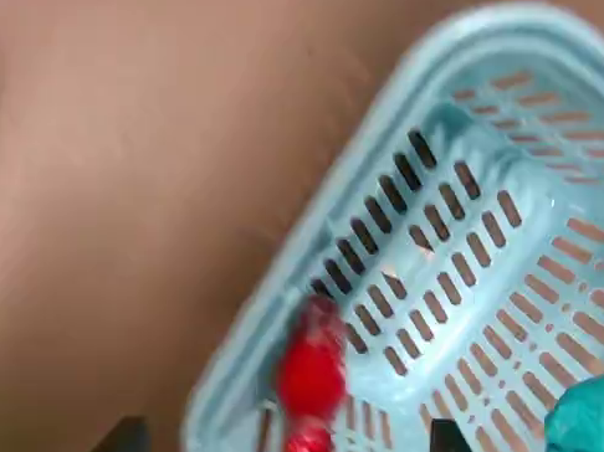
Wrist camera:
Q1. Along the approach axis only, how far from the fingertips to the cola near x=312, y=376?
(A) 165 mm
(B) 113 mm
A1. (A) 165 mm

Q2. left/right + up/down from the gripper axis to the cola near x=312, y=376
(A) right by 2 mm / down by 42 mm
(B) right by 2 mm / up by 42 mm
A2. (A) right by 2 mm / down by 42 mm

